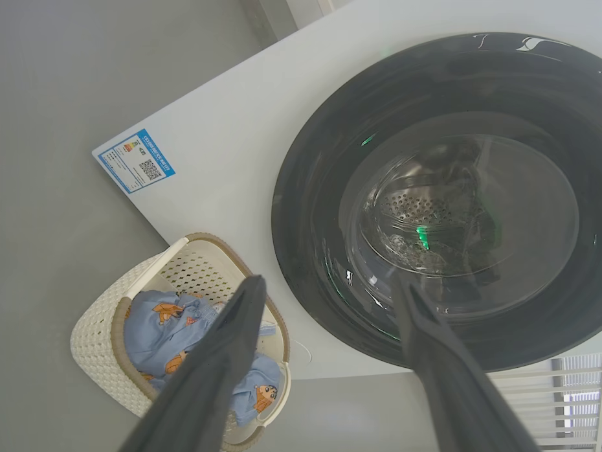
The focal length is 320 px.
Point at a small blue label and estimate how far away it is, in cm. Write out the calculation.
Location: (137, 165)
Endpoints: (122, 141), (148, 184)
Size in pixels = sqrt((148 - 122)^2 + (184 - 141)^2) = 50 px
Actual size: about 6.5 cm
Depth = focal length * actual size / size in pixels = 320 * 6.5 / 50 = 41.6 cm
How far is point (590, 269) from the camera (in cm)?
41.3
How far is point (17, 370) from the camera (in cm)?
32.8
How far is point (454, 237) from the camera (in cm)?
48.0
